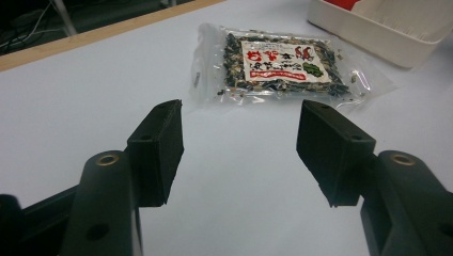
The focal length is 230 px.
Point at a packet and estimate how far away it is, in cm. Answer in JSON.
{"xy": [256, 66], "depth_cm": 33.1}
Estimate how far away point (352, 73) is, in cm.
34.4
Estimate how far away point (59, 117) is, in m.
0.268
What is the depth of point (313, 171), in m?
0.097
